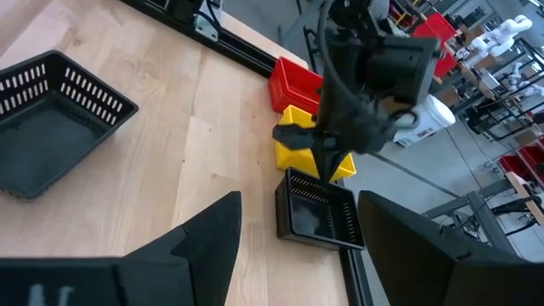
from the camera's view, the black basket @ x=63, y=110 is, relative to the yellow basket @ x=297, y=158, on the left.
The vertical direction in the picture that takes the black basket @ x=63, y=110 to the yellow basket @ x=297, y=158 is down.
The depth of the black basket @ x=63, y=110 relative to the yellow basket @ x=297, y=158, from the camera's perspective: closer.
